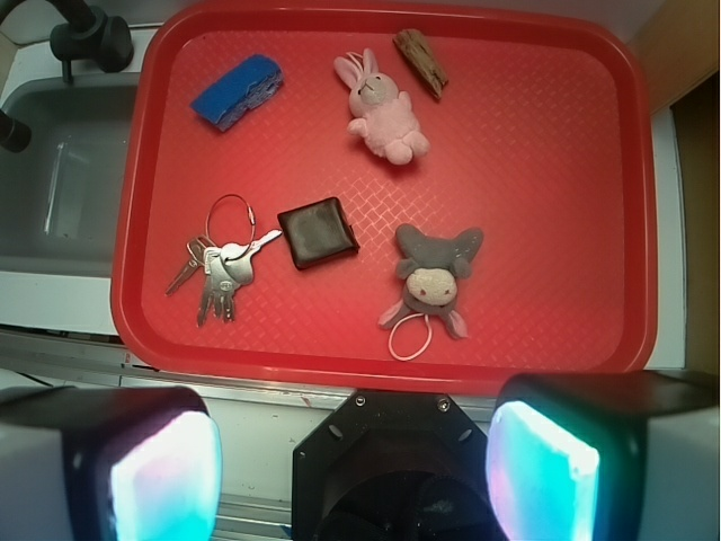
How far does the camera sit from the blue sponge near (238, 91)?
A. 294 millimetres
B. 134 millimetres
A
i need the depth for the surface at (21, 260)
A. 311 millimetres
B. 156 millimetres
A
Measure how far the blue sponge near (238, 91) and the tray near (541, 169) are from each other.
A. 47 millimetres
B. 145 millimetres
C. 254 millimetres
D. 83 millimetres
C
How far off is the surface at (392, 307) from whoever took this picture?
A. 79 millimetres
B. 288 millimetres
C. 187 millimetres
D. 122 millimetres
B
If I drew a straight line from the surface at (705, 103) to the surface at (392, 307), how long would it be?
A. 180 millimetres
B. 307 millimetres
B
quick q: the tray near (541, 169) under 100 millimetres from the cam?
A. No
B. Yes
A
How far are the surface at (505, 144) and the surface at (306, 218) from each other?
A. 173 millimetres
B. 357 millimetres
A
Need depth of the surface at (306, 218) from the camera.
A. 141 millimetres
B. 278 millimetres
B
